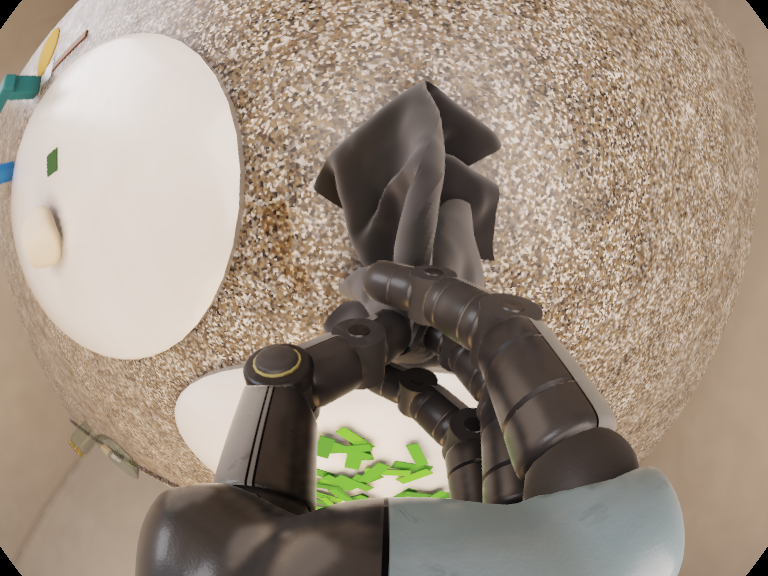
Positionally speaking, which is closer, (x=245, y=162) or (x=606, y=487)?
(x=606, y=487)

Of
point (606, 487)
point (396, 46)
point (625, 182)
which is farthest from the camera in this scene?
point (625, 182)

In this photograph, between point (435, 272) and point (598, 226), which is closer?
point (435, 272)

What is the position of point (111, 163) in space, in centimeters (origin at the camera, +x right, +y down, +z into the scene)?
(-41.0, -18.7, 24.4)

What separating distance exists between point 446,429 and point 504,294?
0.07m

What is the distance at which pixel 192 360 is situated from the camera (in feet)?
1.30

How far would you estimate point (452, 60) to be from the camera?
0.23 meters

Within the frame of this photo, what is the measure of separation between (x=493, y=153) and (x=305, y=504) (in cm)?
32.5

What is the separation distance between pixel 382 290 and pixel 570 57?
1.230 feet

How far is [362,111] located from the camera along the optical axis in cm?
25.4

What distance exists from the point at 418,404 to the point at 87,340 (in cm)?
78.0

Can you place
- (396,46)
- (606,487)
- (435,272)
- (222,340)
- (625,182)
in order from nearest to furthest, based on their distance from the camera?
1. (606,487)
2. (435,272)
3. (396,46)
4. (625,182)
5. (222,340)

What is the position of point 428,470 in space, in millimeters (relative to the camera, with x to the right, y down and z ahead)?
(81, 332, 429)

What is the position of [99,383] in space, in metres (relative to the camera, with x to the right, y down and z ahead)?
(-0.847, 0.284, 0.483)

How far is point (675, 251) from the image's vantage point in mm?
284

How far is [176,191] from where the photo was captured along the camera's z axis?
0.877 ft

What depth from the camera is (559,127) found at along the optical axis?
24.4 centimetres

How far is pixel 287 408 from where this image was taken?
3.14 inches

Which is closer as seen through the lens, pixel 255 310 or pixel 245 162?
pixel 245 162

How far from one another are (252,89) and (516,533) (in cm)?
38.0

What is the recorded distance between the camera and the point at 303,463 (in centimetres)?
6.6

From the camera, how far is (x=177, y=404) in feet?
1.42

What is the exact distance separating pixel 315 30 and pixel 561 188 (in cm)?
34.3
